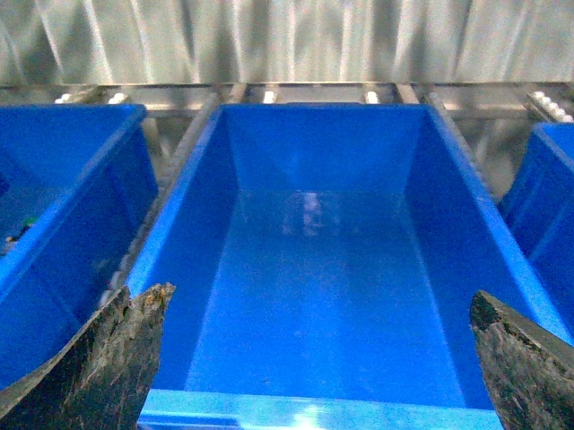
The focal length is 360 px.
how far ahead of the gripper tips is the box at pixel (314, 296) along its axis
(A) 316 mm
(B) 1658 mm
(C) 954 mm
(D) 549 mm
A
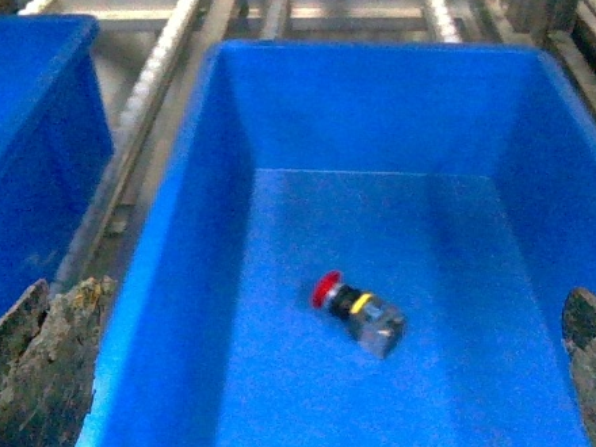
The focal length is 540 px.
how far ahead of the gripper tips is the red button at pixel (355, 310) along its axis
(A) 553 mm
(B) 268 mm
B
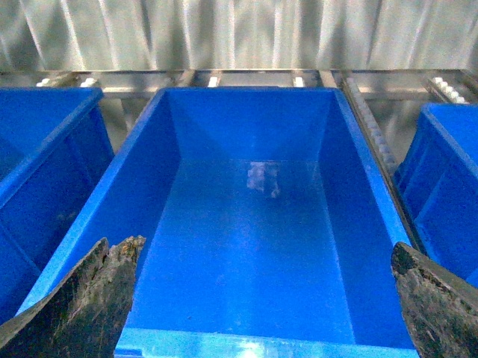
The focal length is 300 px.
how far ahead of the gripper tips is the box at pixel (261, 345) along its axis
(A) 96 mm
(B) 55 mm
B
